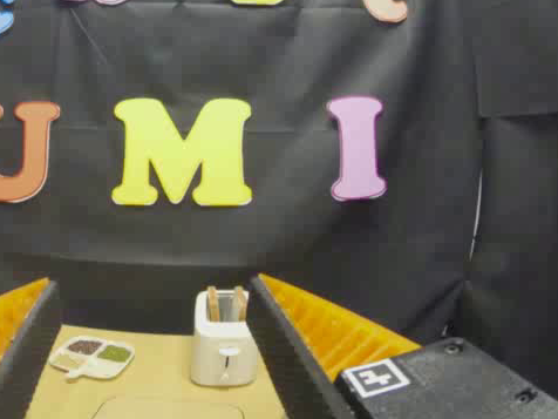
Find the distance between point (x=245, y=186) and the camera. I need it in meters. 0.970 m
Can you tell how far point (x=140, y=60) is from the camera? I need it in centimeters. 86.4 cm
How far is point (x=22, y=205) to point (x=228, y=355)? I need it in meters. 0.667 m
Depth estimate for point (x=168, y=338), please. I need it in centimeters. 83.8 cm
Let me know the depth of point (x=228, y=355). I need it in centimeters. 62.9 cm
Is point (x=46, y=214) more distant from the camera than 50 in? no
